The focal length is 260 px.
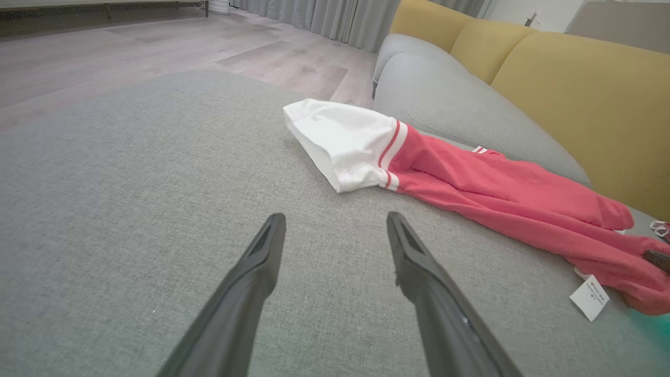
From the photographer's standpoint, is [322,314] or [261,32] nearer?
[322,314]

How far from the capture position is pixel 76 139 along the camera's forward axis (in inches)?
8.69

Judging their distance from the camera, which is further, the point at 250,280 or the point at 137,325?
the point at 137,325

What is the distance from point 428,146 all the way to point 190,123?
254 millimetres

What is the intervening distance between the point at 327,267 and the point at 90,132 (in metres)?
0.26

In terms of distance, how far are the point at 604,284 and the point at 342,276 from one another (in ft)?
0.84

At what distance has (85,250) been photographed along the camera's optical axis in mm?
152

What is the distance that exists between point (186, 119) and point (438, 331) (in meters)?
0.31

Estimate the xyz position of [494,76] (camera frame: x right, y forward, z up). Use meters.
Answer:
(0.935, 1.460, 0.723)

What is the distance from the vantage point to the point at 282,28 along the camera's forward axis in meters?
2.97

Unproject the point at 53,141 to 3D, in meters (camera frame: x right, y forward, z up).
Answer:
(-0.249, 0.213, 0.052)

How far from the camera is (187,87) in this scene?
1.155 ft

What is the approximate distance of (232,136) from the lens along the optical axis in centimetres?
26.9

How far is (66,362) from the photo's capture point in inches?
4.54

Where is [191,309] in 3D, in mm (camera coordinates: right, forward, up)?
(-83, 145, -64)

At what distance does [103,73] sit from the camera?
3.611 feet

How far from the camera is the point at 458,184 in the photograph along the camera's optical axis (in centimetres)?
26.7

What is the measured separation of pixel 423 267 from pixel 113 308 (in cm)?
16.6

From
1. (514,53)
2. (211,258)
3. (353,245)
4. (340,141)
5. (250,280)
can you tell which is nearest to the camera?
(250,280)

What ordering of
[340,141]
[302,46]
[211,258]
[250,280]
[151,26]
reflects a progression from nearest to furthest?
[250,280] < [211,258] < [340,141] < [151,26] < [302,46]

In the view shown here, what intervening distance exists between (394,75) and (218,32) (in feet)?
5.99

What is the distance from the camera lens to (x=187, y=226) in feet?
0.59

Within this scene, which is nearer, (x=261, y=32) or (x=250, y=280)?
(x=250, y=280)
